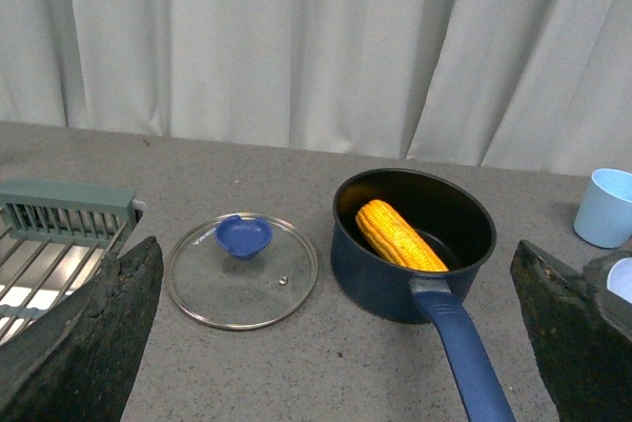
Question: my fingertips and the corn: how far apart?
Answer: 35.7 cm

